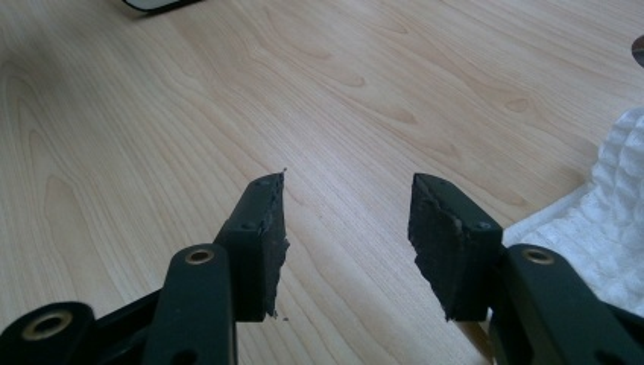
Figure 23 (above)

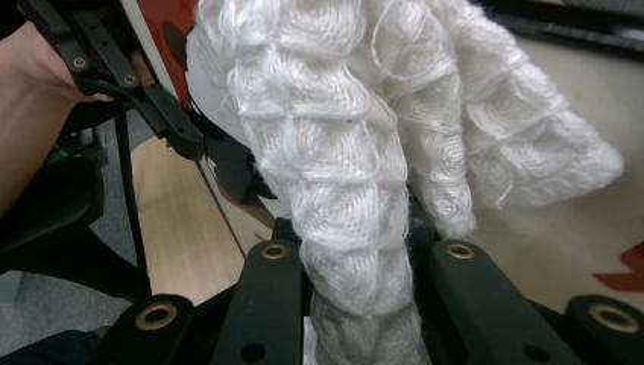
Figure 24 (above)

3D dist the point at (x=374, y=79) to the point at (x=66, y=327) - 141 centimeters.
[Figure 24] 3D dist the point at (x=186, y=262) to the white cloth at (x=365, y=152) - 37 centimeters.
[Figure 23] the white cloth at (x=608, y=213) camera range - 16 centimeters.
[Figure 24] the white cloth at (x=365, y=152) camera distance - 7 centimeters.
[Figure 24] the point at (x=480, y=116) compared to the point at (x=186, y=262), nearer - The point at (x=480, y=116).
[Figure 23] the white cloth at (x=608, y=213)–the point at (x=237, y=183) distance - 20 centimeters.
